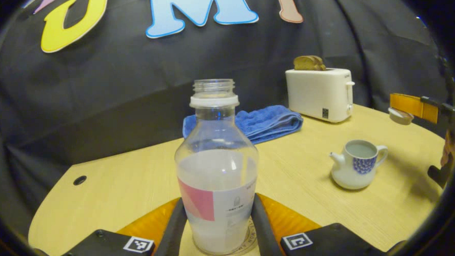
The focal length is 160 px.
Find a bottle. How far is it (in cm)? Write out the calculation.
Position in the image: (216, 155)
Edge pixels: (176, 166), (257, 166)
Apparent size = 257 - 176 = 81 px
Actual size: about 5.1 cm
Depth = focal length * actual size / apparent size = 160 * 5.1 / 81 = 10.1 cm
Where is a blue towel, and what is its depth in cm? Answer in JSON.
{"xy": [271, 122], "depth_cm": 42.4}
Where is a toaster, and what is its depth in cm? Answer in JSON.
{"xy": [319, 87], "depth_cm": 40.6}
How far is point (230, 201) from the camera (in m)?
0.095
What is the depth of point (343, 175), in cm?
17.6
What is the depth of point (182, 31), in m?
0.433
